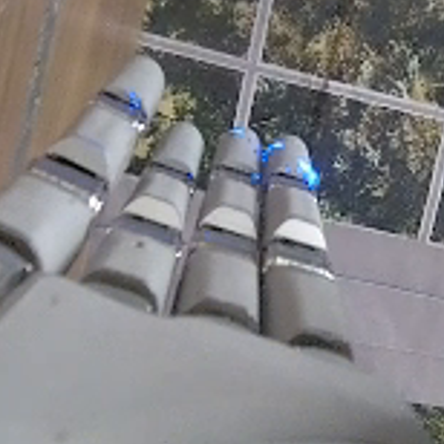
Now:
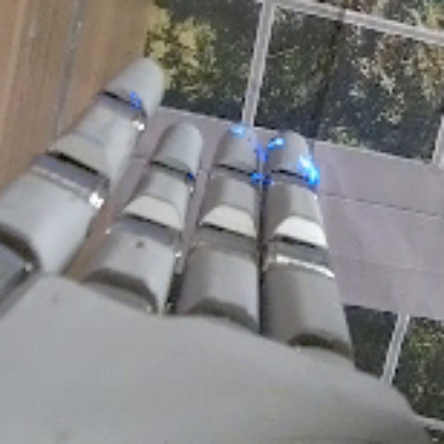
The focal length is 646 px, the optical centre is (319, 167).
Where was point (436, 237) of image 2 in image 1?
[423, 316]
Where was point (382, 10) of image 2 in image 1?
[367, 81]
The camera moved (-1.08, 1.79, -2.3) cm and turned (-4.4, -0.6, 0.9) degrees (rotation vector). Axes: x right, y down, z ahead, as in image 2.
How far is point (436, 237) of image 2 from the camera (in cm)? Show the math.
Match in image 1: (423, 316)
Lens distortion: small, but non-square pixels can throw off triangulation
Depth ~ 67.0 cm
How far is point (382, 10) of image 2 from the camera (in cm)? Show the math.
Match in image 1: (367, 81)
Lens distortion: small, but non-square pixels can throw off triangulation
Depth ~ 61.8 cm
